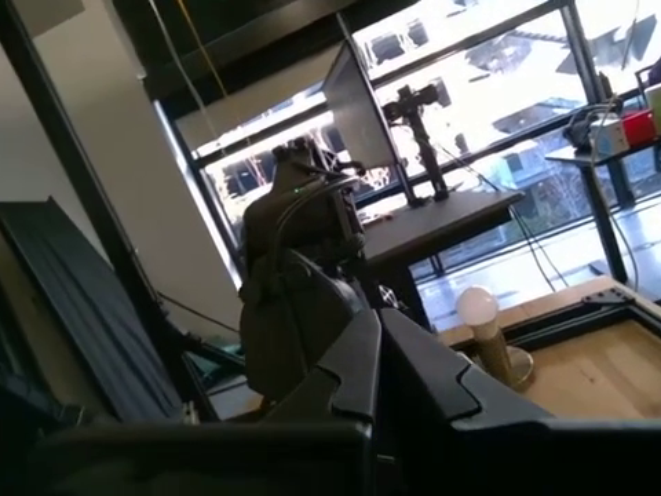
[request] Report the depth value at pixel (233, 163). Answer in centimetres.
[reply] 373.3 centimetres
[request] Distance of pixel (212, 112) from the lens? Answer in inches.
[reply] 143.8 inches
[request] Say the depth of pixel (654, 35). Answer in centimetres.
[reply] 315.8 centimetres
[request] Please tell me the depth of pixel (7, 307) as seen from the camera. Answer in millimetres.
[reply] 2600 millimetres
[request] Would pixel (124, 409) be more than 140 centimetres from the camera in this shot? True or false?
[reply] True
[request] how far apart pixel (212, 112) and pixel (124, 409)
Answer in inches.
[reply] 90.6 inches
